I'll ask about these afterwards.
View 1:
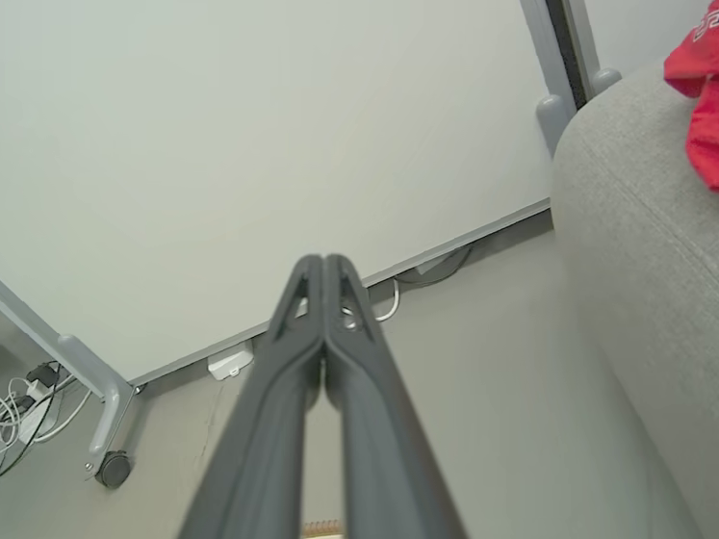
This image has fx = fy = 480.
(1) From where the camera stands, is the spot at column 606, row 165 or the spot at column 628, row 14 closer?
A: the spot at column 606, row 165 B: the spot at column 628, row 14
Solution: A
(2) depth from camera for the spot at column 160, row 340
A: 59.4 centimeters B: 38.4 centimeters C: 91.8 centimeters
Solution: C
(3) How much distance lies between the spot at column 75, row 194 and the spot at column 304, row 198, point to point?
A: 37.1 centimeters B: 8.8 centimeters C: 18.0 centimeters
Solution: A
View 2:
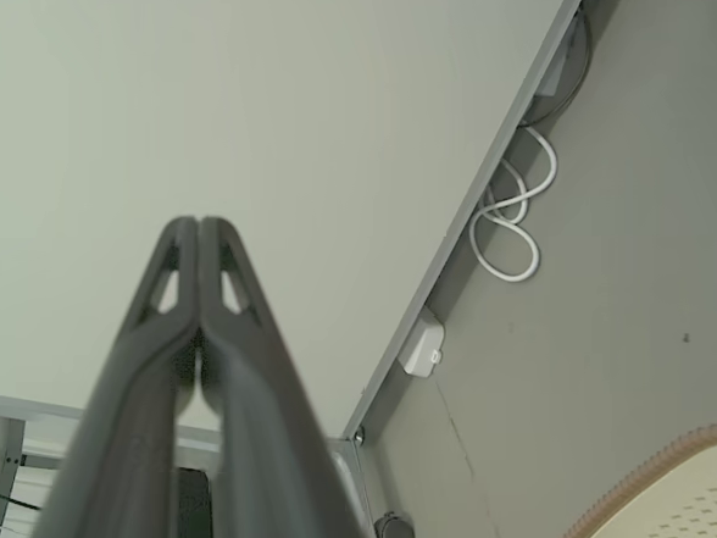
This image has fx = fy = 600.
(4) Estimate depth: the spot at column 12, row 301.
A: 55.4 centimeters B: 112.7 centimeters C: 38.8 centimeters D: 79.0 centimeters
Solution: D
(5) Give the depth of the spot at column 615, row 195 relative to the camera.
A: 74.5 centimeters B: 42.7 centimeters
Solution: A
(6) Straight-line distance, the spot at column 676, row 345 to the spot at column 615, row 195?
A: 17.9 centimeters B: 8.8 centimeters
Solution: A
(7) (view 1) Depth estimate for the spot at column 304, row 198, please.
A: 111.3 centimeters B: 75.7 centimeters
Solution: B
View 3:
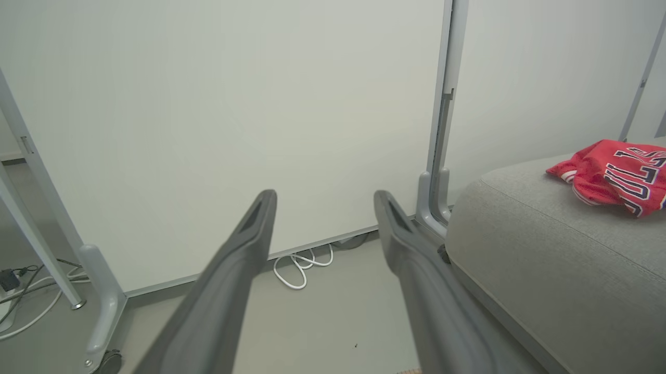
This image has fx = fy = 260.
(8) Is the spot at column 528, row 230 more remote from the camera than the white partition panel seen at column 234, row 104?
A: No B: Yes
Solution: A
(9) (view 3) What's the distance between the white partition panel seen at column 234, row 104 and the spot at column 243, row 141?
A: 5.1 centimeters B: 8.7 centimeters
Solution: B
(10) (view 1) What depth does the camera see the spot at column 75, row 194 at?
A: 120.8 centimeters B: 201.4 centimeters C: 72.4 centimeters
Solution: C
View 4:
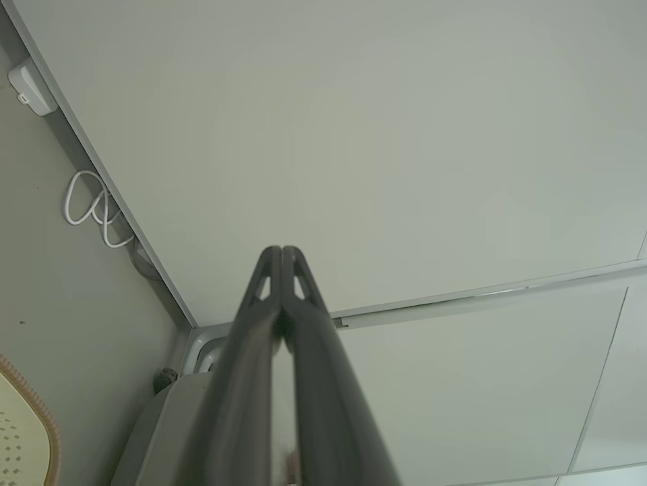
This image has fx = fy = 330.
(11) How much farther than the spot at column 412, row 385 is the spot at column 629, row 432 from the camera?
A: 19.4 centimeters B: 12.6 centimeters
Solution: A
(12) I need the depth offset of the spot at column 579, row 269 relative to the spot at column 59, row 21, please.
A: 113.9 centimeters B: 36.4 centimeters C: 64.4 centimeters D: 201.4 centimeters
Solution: B
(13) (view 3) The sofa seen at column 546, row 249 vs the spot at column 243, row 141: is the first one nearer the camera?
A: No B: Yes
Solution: B
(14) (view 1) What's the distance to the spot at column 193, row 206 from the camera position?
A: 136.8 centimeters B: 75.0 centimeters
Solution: B
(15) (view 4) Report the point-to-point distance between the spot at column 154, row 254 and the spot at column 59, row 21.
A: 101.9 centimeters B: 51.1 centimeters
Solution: B
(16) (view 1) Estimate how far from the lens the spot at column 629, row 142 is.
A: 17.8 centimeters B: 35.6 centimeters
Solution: B
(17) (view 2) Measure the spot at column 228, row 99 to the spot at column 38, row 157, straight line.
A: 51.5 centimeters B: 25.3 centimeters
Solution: B
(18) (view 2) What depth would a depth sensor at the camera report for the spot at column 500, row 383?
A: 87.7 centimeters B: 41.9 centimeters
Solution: A
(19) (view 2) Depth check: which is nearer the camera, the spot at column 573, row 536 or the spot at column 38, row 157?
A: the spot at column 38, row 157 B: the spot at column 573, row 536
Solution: B
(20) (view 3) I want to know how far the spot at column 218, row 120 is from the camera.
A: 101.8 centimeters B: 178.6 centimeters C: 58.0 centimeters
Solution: C
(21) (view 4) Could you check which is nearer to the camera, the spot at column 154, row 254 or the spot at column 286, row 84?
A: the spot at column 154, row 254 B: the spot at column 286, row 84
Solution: B
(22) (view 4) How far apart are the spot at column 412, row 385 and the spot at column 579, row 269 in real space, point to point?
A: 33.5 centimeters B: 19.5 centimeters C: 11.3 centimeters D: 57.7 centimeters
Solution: D
